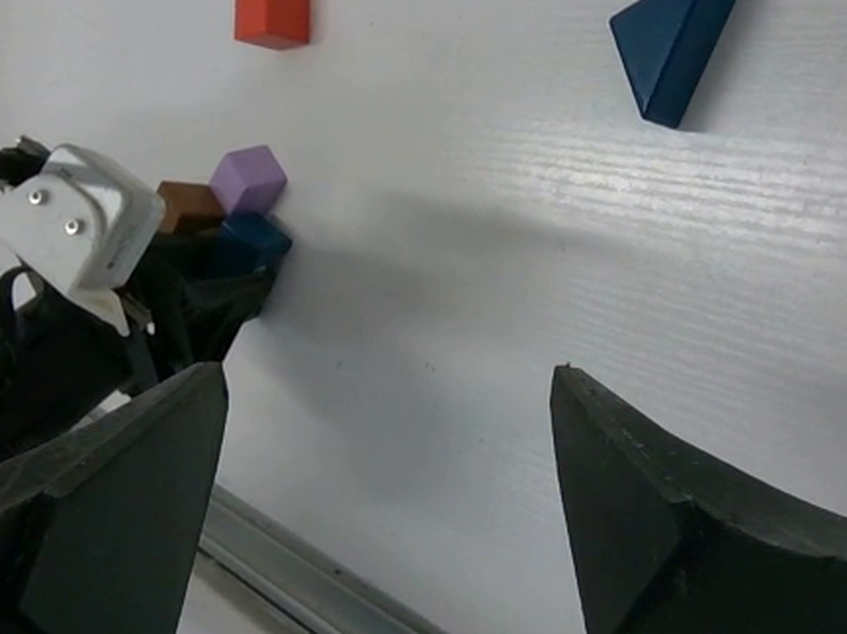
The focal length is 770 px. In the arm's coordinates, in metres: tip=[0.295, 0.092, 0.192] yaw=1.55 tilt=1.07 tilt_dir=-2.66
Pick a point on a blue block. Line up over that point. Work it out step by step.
Blue block: at (668, 34)
Spot straight below the gripper: (722, 339)
Gap right in the image ≈ -0.005 m
Gap up in the image ≈ 0.105 m
Image right, in the arm's axes = (cos(yaw), sin(yaw)) = (cos(1.55), sin(1.55)) = (0.021, 1.000)
Image up, in the arm's axes = (-sin(yaw), cos(yaw)) = (-1.000, 0.021)
Move = gap right × image right + gap up × image up = -0.005 × (0.021, 1.000) + 0.105 × (-1.000, 0.021) = (-0.105, -0.003) m
Goal = tip + move = (0.295, 0.092) + (-0.105, -0.003) = (0.190, 0.089) m
Length of the move = √((-0.105)² + (-0.003)²) = 0.105 m
Lined up to begin with (within 0.02 m)? 0.105 ≥ 0.02, so no
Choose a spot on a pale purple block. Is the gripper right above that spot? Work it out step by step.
Pale purple block: at (247, 182)
Spot straight below the gripper: (722, 339)
Gap right in the image ≈ -0.255 m
Gap up in the image ≈ 0.078 m
Image right, in the arm's axes = (cos(yaw), sin(yaw)) = (cos(1.55), sin(1.55)) = (0.021, 1.000)
Image up, in the arm's axes = (-sin(yaw), cos(yaw)) = (-1.000, 0.021)
Move = gap right × image right + gap up × image up = -0.255 × (0.021, 1.000) + 0.078 × (-1.000, 0.021) = (-0.083, -0.253) m
Goal = tip + move = (0.295, 0.092) + (-0.083, -0.253) = (0.212, -0.161) m
Length of the move = √((-0.083)² + (-0.253)²) = 0.266 m
Lined up (within 0.02 m)? 0.266 ≥ 0.02, so no
